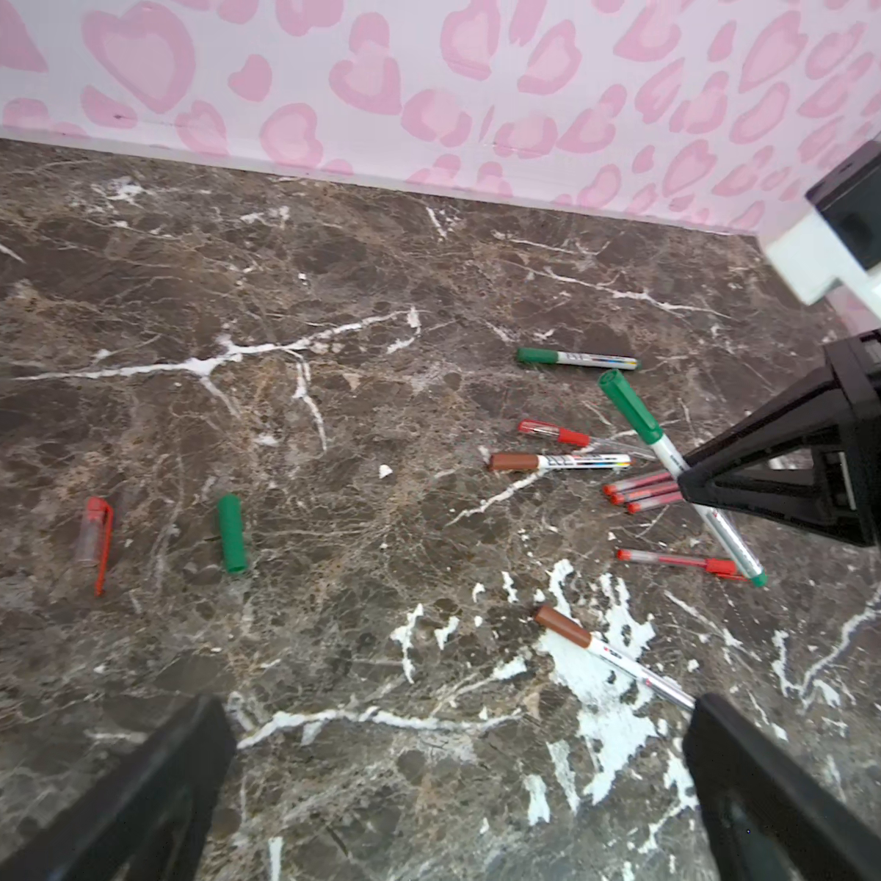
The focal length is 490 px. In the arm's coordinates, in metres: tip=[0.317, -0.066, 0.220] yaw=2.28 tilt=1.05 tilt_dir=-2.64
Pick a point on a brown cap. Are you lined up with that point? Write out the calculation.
Brown cap: at (547, 616)
Going straight down, the gripper lands at: (308, 751)
Offset right in the picture ~ 0.146 m
Offset up in the picture ~ 0.074 m
Picture right, in the arm's axes = (cos(yaw), sin(yaw)) = (cos(2.28), sin(2.28)) = (-0.651, 0.759)
Picture up, in the arm's axes = (-sin(yaw), cos(yaw)) = (-0.759, -0.651)
Move = offset right * picture right + offset up * picture up = 0.146 * (-0.651, 0.759) + 0.074 * (-0.759, -0.651) = (-0.151, 0.063) m
Target = tip + move = (0.317, -0.066) + (-0.151, 0.063) = (0.166, -0.003) m
Distance to move = sqrt((-0.151)**2 + 0.063**2) = 0.164 m
Lined up (within 0.02 m)? 0.164 >= 0.02, so no
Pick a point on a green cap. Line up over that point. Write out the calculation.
Green cap: at (229, 506)
Going straight down, the gripper lands at: (308, 751)
Offset right in the picture ~ -0.065 m
Offset up in the picture ~ 0.118 m
Picture right, in the arm's axes = (cos(yaw), sin(yaw)) = (cos(2.28), sin(2.28)) = (-0.651, 0.759)
Picture up, in the arm's axes = (-sin(yaw), cos(yaw)) = (-0.759, -0.651)
Move = offset right * picture right + offset up * picture up = -0.065 * (-0.651, 0.759) + 0.118 * (-0.759, -0.651) = (-0.047, -0.126) m
Target = tip + move = (0.317, -0.066) + (-0.047, -0.126) = (0.270, -0.192) m
Distance to move = sqrt((-0.047)**2 + (-0.126)**2) = 0.134 m
Lined up already (within 0.02 m)? 0.134 >= 0.02, so no
